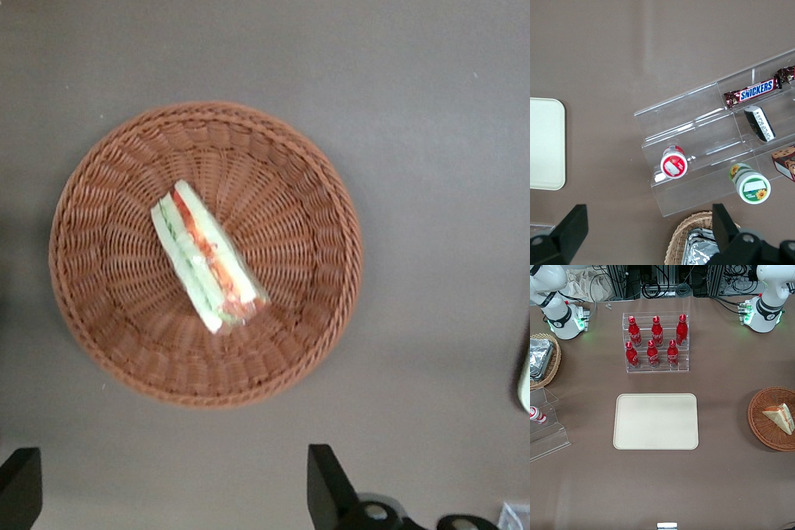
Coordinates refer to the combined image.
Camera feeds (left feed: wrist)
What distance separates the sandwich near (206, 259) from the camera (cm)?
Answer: 38
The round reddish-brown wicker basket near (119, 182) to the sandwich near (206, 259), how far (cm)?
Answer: 13
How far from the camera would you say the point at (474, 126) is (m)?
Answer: 0.47
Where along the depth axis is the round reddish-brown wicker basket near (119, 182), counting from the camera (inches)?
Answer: 18
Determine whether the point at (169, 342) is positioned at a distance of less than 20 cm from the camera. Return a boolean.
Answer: False
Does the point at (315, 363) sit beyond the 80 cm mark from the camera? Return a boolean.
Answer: False
